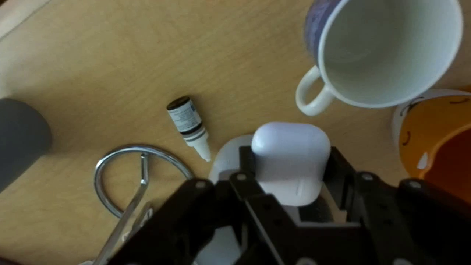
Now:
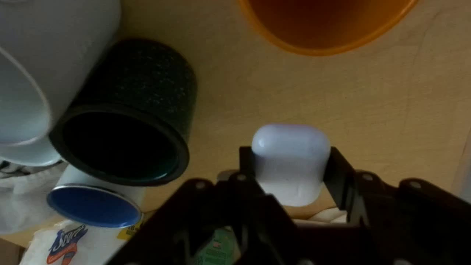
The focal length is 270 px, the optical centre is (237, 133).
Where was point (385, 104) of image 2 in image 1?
out of view
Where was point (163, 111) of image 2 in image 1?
hidden
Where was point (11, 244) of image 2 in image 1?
out of view
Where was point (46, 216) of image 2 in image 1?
out of view
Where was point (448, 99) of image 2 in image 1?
out of view
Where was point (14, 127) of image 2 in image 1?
out of view
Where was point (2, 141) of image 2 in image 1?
out of view
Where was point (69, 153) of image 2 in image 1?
out of view
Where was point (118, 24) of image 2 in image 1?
hidden
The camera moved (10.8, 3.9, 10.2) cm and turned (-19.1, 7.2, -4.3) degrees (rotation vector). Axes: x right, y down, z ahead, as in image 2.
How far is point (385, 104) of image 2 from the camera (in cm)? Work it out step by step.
In image 1: out of view, so can't triangulate
Depth by eye ~ 28.2 cm
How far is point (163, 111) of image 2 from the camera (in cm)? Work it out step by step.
In image 1: hidden, so can't triangulate
Depth by eye ~ 18.8 cm
